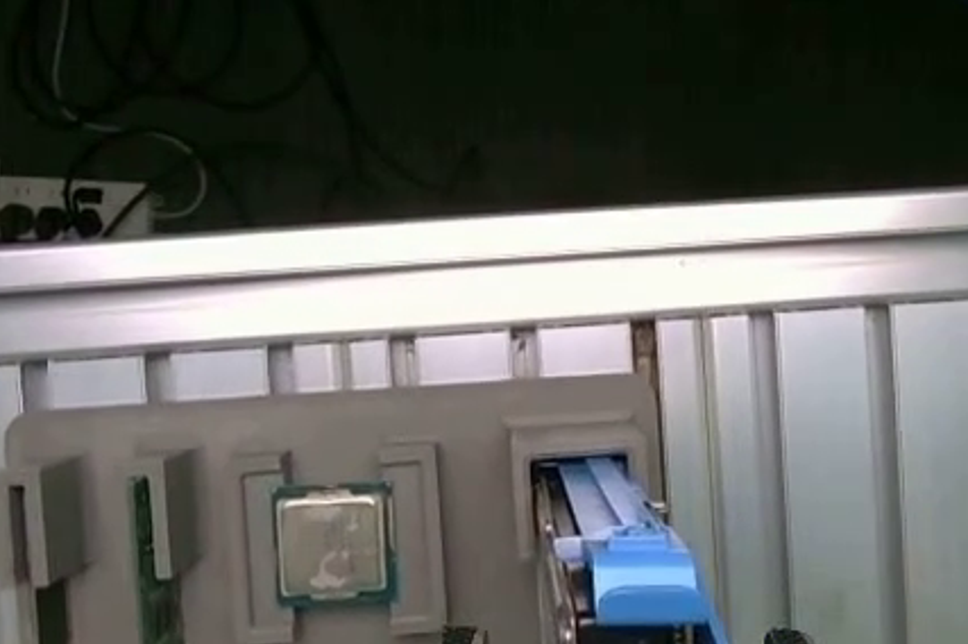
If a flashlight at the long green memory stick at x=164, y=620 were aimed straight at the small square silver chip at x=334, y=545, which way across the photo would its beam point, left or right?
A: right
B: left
A: right

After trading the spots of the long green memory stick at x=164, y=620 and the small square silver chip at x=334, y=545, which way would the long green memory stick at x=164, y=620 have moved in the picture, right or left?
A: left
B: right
B: right

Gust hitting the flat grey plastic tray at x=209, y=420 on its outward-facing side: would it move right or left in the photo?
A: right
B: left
A: right

